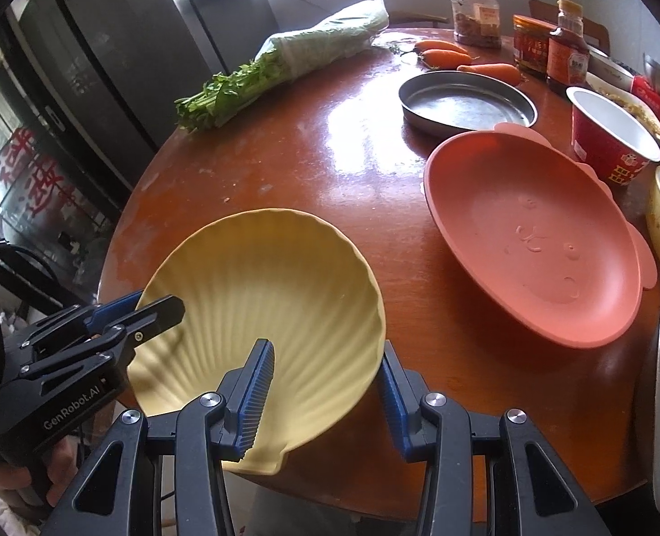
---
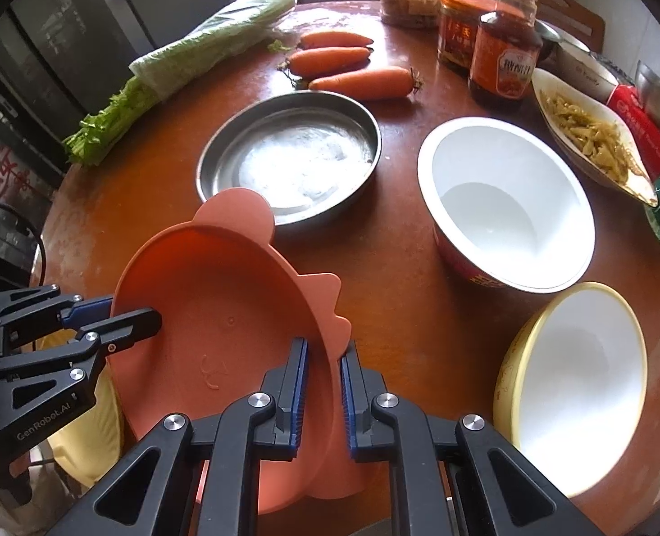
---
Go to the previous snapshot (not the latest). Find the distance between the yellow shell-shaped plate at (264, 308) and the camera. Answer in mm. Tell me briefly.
Around 157 mm.
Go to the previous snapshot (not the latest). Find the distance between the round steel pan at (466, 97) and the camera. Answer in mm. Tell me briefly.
I'd estimate 235 mm.
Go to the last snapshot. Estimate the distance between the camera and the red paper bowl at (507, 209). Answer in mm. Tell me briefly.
Its depth is about 162 mm.
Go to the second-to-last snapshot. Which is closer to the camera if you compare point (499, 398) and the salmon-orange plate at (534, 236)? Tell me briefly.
Point (499, 398) is closest.
